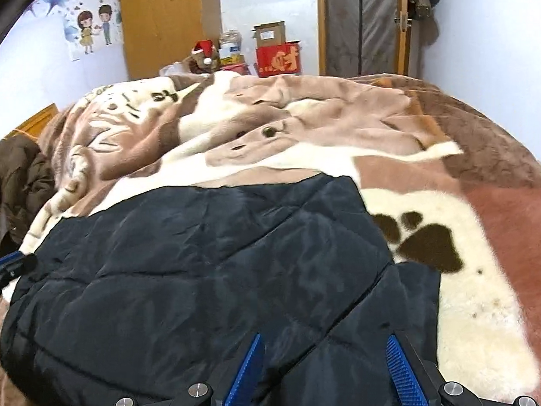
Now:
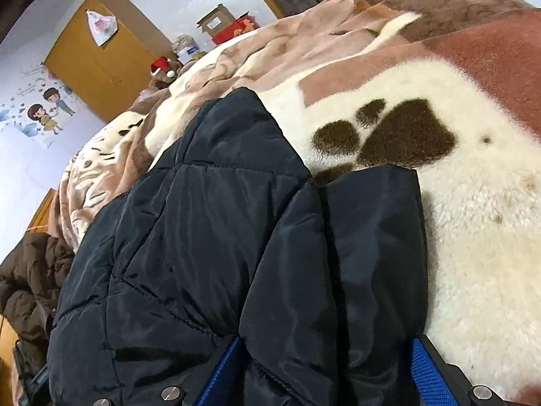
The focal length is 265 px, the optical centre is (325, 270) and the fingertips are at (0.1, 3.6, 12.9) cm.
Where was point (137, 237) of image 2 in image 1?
[243, 238]
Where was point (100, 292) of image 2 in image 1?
[190, 269]
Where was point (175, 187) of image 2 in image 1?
[297, 222]
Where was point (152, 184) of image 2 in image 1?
[261, 201]
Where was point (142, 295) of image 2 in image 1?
[240, 285]
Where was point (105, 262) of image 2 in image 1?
[195, 242]
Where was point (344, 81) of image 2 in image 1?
[394, 182]
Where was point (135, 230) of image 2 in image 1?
[240, 233]
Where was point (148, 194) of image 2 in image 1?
[255, 209]
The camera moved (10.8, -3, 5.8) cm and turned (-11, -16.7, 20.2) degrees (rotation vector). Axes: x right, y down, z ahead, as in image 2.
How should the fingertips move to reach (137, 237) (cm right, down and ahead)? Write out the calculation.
Same point in image 1: (243, 238)
Lens distortion: too large to triangulate
Depth by eye ~ 14.6 cm
Right of the camera ~ -12.8 cm
Down from the camera ~ -2.3 cm
From the fingertips = (right, down, depth) - fingertips = (-12.8, -2.3, 14.6) - (0.1, 3.6, 12.9) = (-12.9, -5.9, 1.7) cm
If I closed now, would that point be between the fingertips? no
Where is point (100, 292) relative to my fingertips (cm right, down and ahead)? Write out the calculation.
Same point in image 1: (190, 269)
Lens distortion: too large to triangulate
Depth by eye ~ 14.4 cm
Right of the camera ~ -16.8 cm
Down from the camera ~ 1.6 cm
From the fingertips = (right, down, depth) - fingertips = (-16.8, 1.6, 14.4) - (0.1, 3.6, 12.9) = (-16.9, -2.0, 1.5) cm
If I closed now, would that point be between the fingertips? no
